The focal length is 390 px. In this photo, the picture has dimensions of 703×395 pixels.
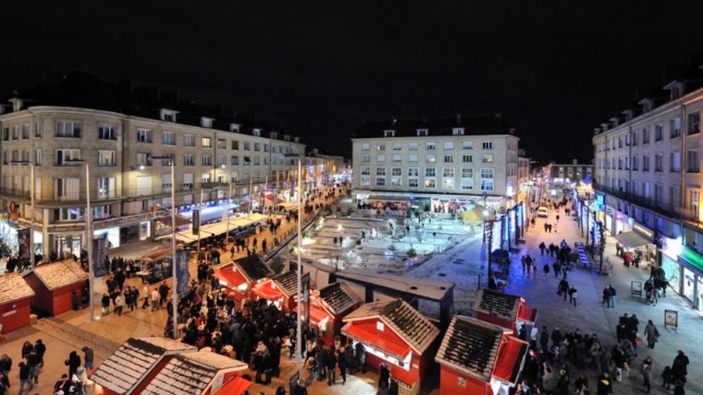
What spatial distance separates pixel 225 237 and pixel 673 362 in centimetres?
3427

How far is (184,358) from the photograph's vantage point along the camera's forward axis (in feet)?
35.8

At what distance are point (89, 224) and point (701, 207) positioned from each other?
1301 inches

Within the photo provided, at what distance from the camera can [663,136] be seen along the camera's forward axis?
2766 cm

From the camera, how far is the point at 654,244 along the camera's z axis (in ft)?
91.4

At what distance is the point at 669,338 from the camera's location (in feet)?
59.5

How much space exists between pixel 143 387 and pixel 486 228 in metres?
25.5

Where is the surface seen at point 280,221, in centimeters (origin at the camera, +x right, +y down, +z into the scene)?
(-850, 294, 4656)

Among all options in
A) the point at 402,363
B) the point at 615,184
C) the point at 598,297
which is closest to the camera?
the point at 402,363

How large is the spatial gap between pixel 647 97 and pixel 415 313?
30368 mm

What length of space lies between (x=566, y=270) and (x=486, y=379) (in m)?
18.8

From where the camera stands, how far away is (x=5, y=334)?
1772 centimetres

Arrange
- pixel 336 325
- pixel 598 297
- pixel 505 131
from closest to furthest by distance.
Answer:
pixel 336 325, pixel 598 297, pixel 505 131

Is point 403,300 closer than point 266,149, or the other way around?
point 403,300

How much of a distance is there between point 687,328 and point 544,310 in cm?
640

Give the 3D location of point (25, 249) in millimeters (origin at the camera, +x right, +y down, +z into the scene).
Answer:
(-24481, 3893, 29125)

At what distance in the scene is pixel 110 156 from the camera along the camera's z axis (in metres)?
33.8

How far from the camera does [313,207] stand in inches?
2221

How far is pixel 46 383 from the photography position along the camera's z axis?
45.0ft

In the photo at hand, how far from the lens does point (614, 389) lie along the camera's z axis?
13984 millimetres

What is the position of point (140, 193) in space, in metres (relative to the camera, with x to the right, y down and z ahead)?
(-19.83, -0.37, 36.50)

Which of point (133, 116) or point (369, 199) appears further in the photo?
point (369, 199)
